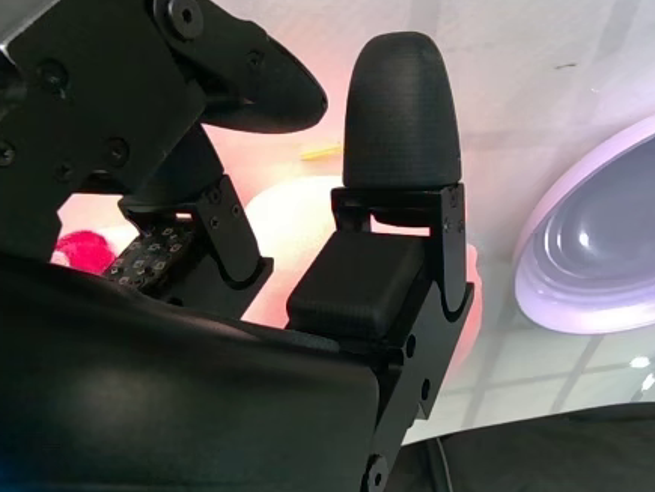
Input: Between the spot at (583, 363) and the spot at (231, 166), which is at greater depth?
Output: The spot at (583, 363).
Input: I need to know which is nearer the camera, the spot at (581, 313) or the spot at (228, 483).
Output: The spot at (228, 483).
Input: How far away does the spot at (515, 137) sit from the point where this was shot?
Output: Roughly 0.287 m.
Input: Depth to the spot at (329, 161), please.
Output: Roughly 0.282 m.
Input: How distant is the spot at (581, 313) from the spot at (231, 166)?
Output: Roughly 0.256 m.
